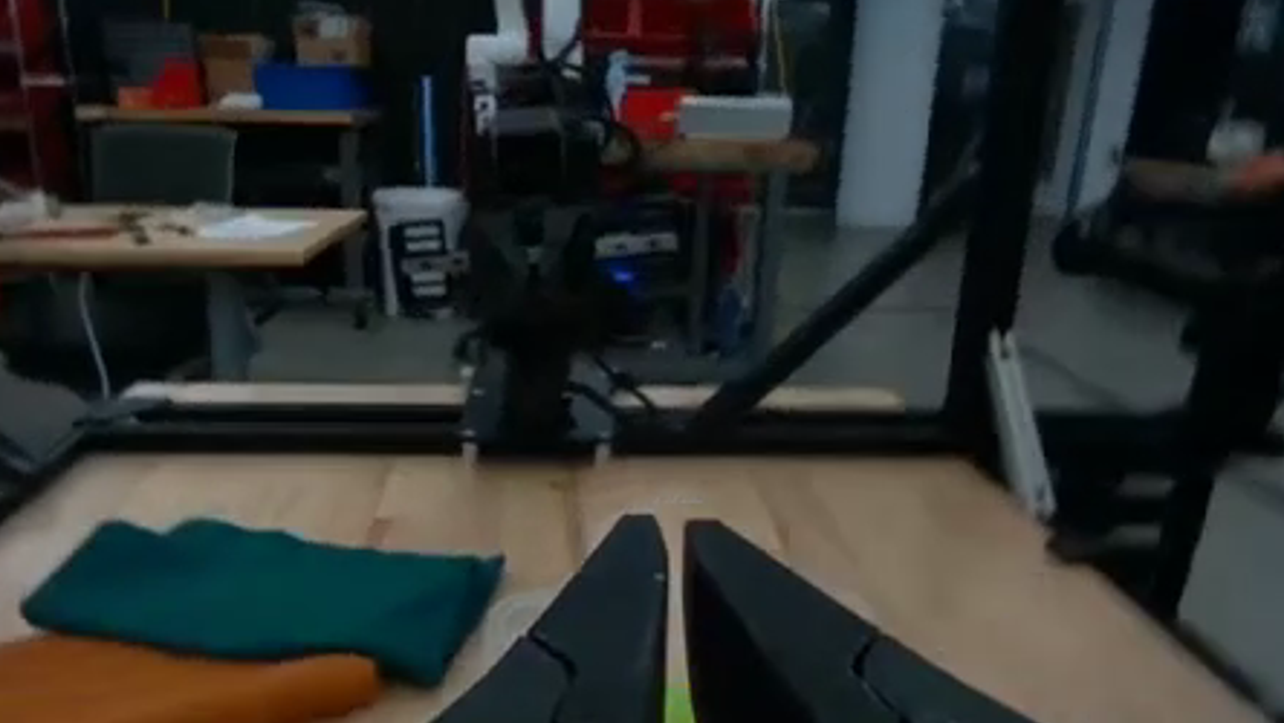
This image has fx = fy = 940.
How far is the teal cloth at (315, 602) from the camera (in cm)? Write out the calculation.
True size ≈ 23.9 cm
Edges: (59, 569), (474, 624)
Apparent size = √((474 - 59)² + (624 - 569)²) = 419 px
Depth = focal length × true size / apparent size = 940 × 23.9 / 419 = 53.6 cm
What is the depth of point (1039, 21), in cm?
68.3
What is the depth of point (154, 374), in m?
2.626
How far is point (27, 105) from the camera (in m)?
3.874
